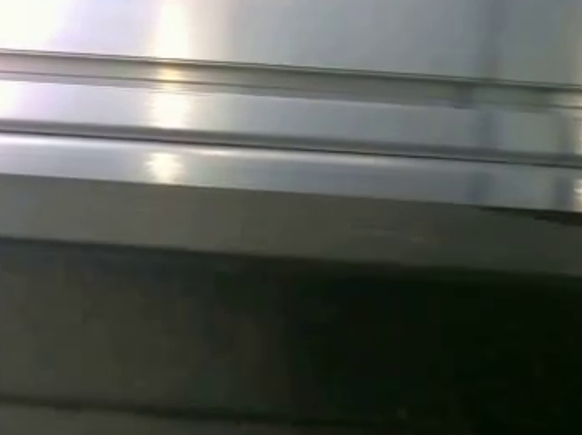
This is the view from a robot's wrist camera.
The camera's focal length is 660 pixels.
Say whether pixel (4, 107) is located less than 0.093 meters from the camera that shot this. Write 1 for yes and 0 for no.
0
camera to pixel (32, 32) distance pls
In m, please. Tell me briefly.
About 0.218 meters.
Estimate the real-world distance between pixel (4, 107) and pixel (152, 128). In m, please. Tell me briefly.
0.050 meters
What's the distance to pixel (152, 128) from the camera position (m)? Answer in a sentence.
I'd say 0.226 meters.
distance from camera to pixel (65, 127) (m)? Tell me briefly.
Maybe 0.228 meters.
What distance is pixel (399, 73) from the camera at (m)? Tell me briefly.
0.209 meters.
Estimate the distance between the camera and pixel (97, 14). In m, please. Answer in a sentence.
Its depth is about 0.214 meters.
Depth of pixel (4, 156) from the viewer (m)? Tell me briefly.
Approximately 0.232 meters.
